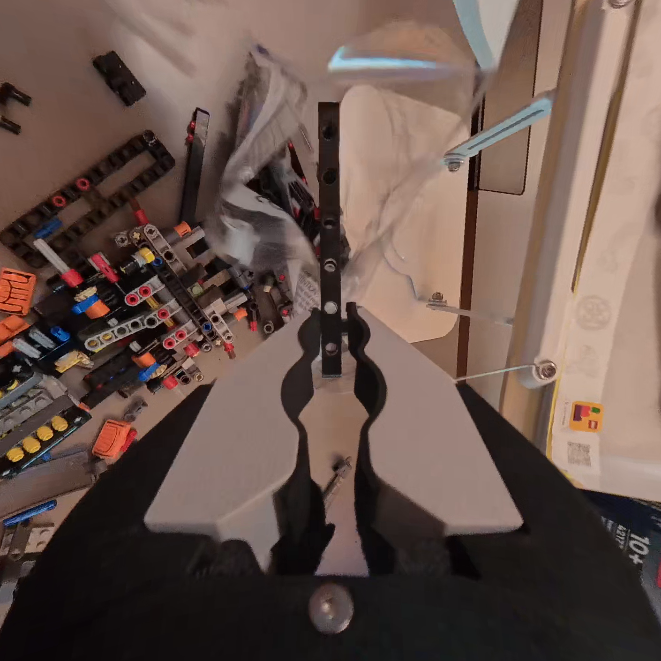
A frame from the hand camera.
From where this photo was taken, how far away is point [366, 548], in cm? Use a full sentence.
Measured from the camera, point [366, 548] is 40.3 cm away.

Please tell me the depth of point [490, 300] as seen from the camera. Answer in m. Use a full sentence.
The range from the camera to point [490, 300] is 0.475 m.

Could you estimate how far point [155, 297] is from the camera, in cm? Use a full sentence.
The z-distance from the camera to point [155, 297] is 23.0 cm.

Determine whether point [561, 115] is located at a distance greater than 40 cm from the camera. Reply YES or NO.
NO

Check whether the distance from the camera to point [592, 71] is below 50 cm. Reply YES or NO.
YES

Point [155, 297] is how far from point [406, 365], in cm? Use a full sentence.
A straight line from point [406, 365] to point [155, 297] would be 18.2 cm long.

